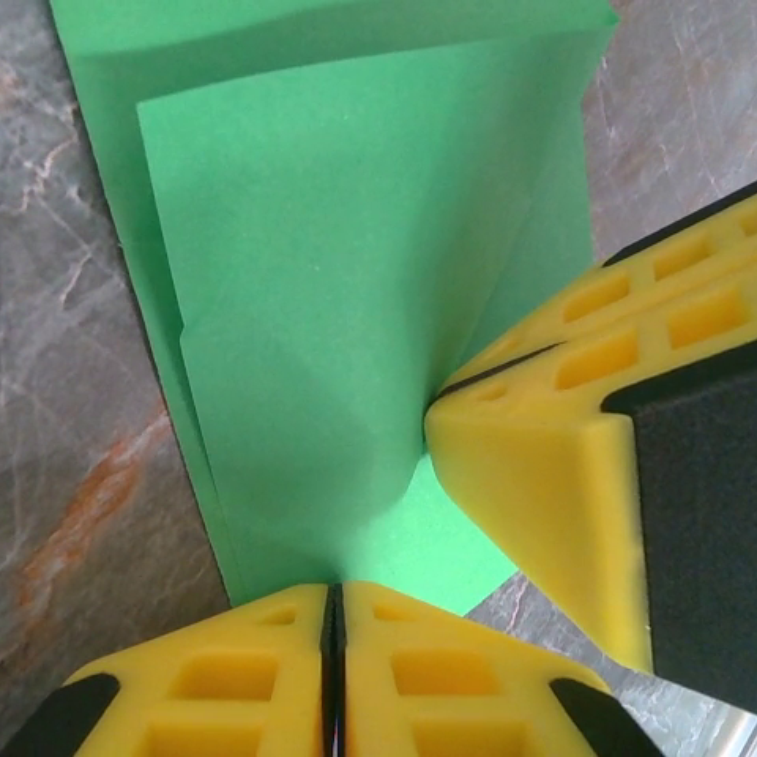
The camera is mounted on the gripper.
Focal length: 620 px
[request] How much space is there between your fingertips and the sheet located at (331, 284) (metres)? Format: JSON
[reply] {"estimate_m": 0.049}
